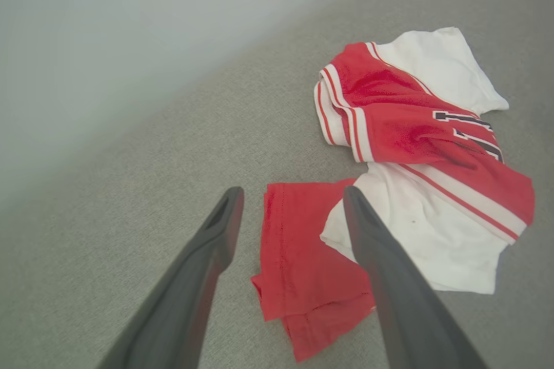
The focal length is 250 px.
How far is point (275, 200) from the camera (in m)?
0.240
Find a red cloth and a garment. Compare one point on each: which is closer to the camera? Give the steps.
Red cloth: pixel (311, 285), depth ≈ 20.2 cm
Garment: pixel (404, 91), depth ≈ 26.5 cm
Comparison: 20.2 < 26.5
Closer to the camera: red cloth
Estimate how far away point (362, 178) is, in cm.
23.6
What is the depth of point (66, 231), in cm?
27.1
